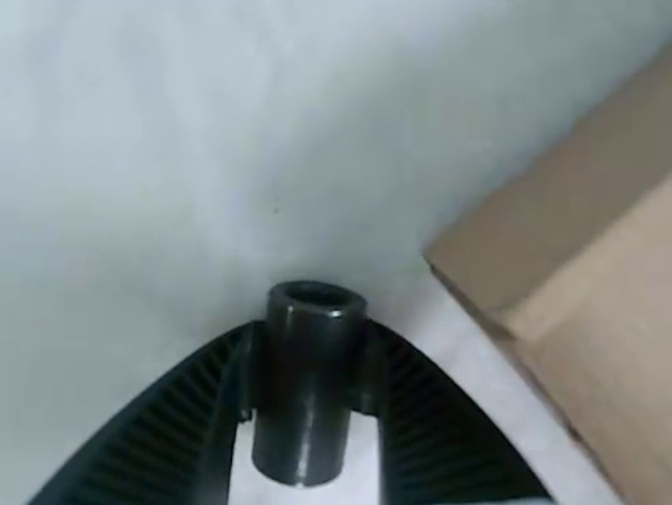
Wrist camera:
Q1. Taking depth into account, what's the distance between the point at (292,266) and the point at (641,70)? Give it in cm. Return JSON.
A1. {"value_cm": 7.5}

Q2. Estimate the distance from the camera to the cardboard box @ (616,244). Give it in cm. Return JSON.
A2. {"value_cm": 7.8}

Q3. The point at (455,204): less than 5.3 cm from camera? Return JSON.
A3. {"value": false}

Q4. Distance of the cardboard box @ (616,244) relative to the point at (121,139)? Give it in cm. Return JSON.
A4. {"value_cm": 8.5}

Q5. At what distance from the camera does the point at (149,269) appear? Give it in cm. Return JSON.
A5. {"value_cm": 11.9}

